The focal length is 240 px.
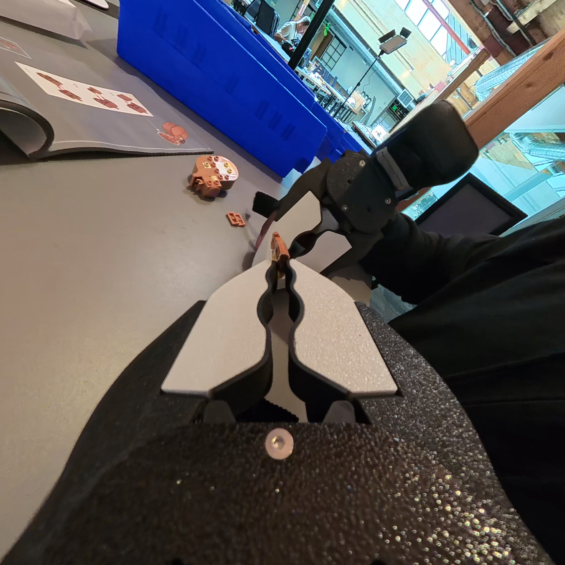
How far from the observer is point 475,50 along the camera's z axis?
428.9 cm

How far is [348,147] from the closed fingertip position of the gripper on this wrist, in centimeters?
100.9

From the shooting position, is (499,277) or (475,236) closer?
(499,277)

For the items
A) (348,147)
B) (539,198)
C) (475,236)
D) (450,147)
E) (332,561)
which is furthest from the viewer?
(539,198)

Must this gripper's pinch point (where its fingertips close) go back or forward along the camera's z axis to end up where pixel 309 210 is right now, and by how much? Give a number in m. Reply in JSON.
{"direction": "forward", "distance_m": 0.063}

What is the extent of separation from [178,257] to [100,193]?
0.229 feet

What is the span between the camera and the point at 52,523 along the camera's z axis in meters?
0.04

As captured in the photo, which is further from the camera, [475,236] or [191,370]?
[475,236]

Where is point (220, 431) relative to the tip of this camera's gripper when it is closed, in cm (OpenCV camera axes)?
(-1.2, 4.3, -9.2)

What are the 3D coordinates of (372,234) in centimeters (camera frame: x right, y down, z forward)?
(8.3, -4.5, 22.0)

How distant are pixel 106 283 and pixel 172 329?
0.09 meters

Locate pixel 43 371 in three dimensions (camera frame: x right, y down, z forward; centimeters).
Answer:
(-10.6, 4.0, 10.5)

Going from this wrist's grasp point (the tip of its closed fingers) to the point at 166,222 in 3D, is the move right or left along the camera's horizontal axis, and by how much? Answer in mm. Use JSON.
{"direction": "left", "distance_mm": 96}

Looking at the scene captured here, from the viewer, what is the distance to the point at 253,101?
1.080ft

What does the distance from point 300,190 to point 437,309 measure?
0.834 feet

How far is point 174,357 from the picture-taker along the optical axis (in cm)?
7.2

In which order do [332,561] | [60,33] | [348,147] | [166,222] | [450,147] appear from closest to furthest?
[332,561] < [450,147] < [166,222] < [60,33] < [348,147]

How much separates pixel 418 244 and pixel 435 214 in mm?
671

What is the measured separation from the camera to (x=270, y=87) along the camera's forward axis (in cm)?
31.4

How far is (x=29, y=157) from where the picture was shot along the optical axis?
15.4 cm

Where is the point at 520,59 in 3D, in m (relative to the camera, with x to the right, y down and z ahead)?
(3.360, -3.153, 3.344)

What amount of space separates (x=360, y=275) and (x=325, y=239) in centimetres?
20.8

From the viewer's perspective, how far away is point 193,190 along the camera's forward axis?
24.3 centimetres

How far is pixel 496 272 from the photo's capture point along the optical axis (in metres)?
0.29

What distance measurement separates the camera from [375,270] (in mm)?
409

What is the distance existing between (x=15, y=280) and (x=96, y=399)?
7.2cm

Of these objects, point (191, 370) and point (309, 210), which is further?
point (309, 210)
